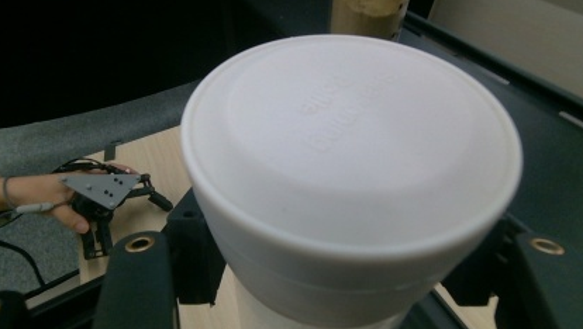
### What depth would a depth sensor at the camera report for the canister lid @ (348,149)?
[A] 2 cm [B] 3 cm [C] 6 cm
[C]

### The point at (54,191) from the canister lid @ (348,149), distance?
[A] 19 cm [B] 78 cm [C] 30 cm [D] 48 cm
[D]

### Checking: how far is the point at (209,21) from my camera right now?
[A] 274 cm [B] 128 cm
[B]

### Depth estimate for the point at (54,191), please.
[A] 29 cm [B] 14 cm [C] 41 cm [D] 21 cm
[C]

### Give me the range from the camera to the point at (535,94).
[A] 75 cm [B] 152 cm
[A]

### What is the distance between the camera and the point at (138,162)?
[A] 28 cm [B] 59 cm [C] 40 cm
[B]

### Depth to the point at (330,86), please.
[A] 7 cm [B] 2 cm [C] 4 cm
[A]

